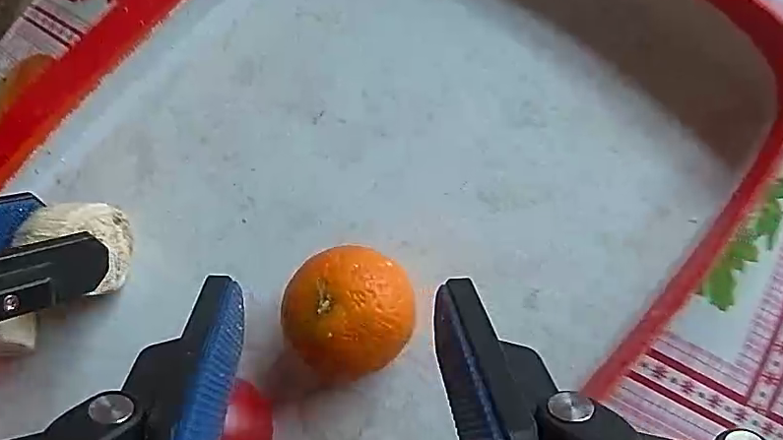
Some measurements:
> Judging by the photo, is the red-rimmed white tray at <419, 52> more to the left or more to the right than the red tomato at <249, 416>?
Right
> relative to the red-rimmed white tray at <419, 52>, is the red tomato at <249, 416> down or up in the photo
Down
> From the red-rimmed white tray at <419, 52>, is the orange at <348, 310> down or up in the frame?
Down
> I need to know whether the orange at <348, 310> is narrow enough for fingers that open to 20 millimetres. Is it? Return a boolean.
False
